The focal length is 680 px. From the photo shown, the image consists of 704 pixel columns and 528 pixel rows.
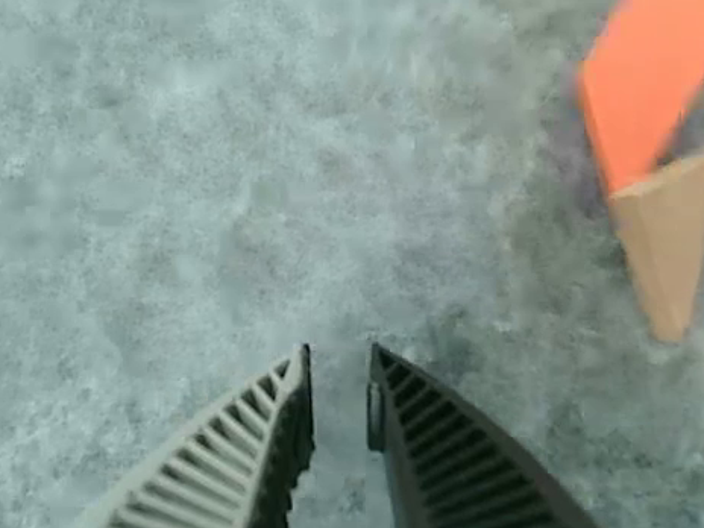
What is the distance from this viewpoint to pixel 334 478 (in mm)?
139

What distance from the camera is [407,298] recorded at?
145 millimetres

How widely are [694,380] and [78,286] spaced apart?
0.430 feet

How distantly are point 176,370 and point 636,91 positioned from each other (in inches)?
4.56

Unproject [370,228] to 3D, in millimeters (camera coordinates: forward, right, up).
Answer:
(149, 4, 8)

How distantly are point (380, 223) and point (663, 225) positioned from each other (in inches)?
2.30

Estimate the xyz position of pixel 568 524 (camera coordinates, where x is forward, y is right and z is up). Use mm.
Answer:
(83, 27, -32)

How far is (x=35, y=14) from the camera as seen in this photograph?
163mm

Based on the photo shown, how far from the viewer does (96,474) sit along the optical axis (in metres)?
0.14

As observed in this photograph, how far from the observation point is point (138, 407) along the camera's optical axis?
0.14 metres

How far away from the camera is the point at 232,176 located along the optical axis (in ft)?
0.50

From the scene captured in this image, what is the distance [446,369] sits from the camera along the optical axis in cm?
14.1

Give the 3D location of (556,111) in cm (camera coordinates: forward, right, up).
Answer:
(15.2, 4.6, 3.4)

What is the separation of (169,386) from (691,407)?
0.353 ft

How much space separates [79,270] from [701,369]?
133mm

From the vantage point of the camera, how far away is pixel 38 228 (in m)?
0.15

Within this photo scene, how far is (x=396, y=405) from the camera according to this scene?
112 mm

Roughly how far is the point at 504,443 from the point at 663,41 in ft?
0.34
